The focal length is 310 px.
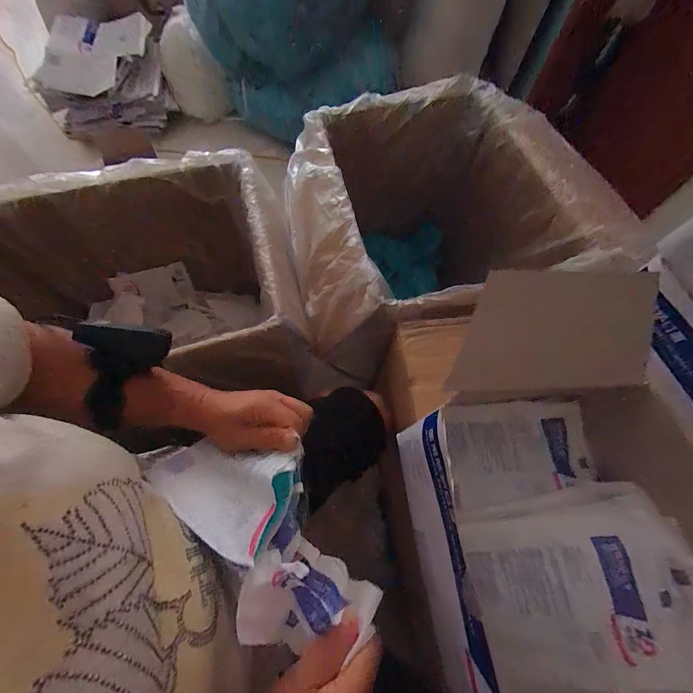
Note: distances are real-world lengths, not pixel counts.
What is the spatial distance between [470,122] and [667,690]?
964 mm

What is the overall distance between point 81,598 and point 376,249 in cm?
98.1

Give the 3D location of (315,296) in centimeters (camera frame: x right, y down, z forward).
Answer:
(-6.3, -9.9, 60.6)

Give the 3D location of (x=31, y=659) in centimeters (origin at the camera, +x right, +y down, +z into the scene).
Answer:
(-13.6, 13.5, 13.1)

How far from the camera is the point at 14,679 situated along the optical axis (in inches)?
4.97

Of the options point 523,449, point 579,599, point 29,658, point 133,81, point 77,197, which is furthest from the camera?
point 133,81

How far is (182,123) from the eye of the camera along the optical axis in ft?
5.03

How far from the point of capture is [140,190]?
648 mm

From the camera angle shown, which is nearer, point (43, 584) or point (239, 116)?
point (43, 584)

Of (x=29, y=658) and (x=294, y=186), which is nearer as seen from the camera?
(x=29, y=658)

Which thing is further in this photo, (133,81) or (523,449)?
(133,81)

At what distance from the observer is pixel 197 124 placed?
164.7 centimetres

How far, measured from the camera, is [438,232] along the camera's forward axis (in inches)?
37.18

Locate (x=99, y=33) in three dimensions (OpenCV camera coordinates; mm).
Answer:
(-1153, -1460, 1424)

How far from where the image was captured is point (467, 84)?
0.72m

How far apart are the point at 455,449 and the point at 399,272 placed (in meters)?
0.80

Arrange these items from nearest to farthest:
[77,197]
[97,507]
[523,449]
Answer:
1. [97,507]
2. [523,449]
3. [77,197]

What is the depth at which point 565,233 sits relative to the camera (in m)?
0.57

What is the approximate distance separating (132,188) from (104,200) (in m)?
0.07

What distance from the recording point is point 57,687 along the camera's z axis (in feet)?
0.44

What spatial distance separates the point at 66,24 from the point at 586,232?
8.239ft

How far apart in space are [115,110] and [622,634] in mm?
2170

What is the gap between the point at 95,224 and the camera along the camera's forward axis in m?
0.68
